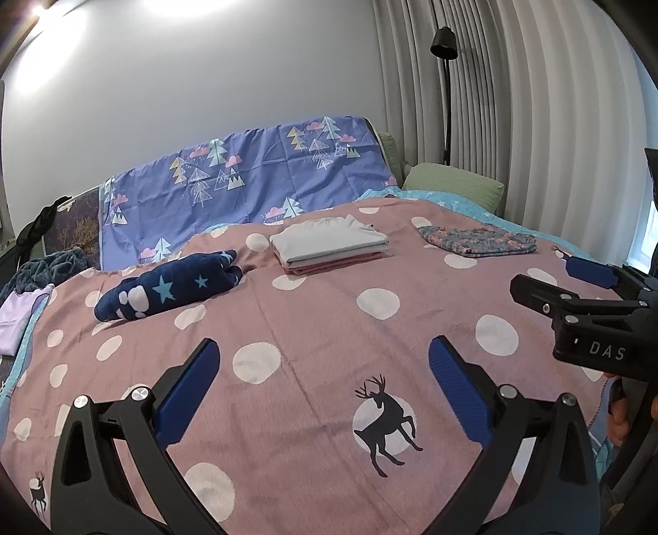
Locate a pink dotted blanket with one point.

(321, 329)

The green pillow @ (452, 181) or pixel (291, 227), farther from camera?

the green pillow @ (452, 181)

please estimate depth for pixel (202, 411)
A rough figure will do.

24 cm

Point to a folded floral garment.

(481, 243)

For pixel (398, 69) and pixel (451, 451), whose distance to the camera is larger?

pixel (398, 69)

